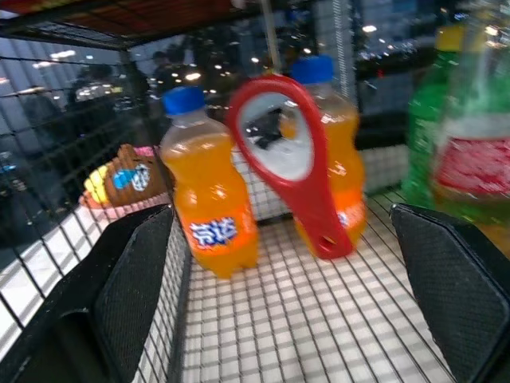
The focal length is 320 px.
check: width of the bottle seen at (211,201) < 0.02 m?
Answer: nope
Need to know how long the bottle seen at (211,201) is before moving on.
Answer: 0.163 m end to end.
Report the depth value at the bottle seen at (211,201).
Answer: 0.257 m or so.
